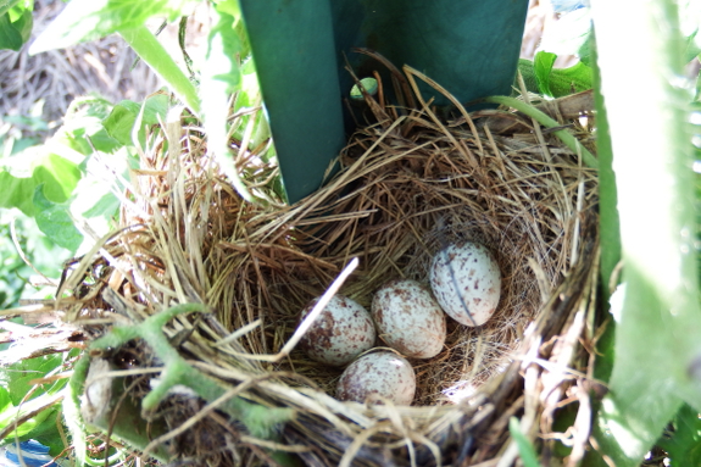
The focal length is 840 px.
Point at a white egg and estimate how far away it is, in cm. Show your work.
Pixel: (466, 282)
Endpoints: (455, 244), (479, 324)
Apparent size = √((479 - 455)² + (324 - 244)²) = 84 px
Actual size ≈ 1.9 cm
Depth = focal length · actual size / apparent size = 840 · 1.9 / 84 = 19.0 cm
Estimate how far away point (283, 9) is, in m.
0.15
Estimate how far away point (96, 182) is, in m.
0.19
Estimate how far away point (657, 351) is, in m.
0.13
